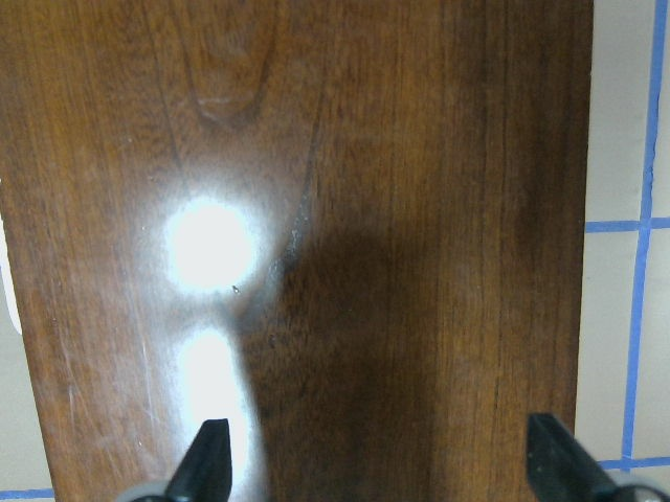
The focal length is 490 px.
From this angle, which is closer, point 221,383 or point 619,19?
point 221,383

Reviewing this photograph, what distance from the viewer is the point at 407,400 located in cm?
23.9

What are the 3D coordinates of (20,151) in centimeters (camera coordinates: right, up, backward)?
(-13.9, 4.3, -20.9)

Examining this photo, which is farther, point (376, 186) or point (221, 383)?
point (221, 383)

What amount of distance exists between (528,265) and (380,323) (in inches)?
2.86

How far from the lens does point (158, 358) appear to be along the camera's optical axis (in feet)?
0.764

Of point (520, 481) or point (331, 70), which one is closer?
point (331, 70)

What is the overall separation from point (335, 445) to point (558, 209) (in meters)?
0.155

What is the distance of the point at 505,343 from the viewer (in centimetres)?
23.3

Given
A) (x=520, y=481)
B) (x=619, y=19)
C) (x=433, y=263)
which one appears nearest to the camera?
(x=433, y=263)

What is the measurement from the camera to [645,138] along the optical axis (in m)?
0.423

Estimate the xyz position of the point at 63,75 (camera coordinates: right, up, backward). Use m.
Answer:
(-0.116, 0.072, -0.202)

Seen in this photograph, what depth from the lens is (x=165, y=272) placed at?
223 mm

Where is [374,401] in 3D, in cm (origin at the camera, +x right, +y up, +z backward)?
(1.5, -7.4, -23.9)

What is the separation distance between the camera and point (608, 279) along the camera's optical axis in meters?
0.459

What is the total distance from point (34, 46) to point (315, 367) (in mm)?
183

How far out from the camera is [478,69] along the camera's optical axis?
20.3 cm

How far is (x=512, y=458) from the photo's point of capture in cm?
24.8

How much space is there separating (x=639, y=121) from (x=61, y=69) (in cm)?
43.1

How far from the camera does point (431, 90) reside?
205 mm

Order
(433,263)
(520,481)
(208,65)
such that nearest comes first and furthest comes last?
(208,65) < (433,263) < (520,481)

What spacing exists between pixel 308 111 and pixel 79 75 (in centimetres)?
9.6
